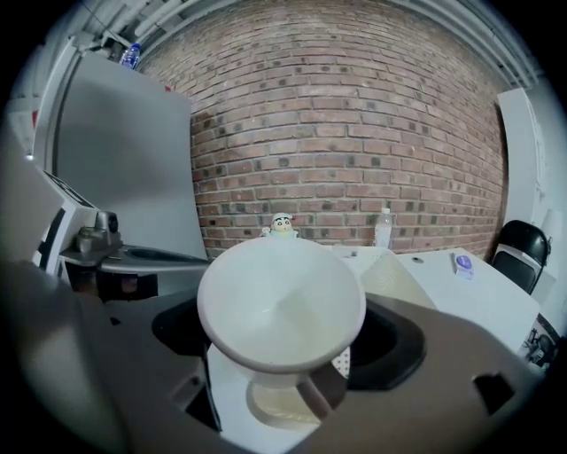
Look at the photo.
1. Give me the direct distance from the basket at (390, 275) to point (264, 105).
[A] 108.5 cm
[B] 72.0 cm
B
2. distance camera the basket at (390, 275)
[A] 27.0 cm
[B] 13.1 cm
A
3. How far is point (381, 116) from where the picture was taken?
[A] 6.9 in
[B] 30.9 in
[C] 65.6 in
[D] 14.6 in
D
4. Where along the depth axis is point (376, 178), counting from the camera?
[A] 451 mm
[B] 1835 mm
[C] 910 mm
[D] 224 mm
A
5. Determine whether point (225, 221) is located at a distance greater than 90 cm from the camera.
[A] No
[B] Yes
A
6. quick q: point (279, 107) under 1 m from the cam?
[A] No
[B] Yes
B
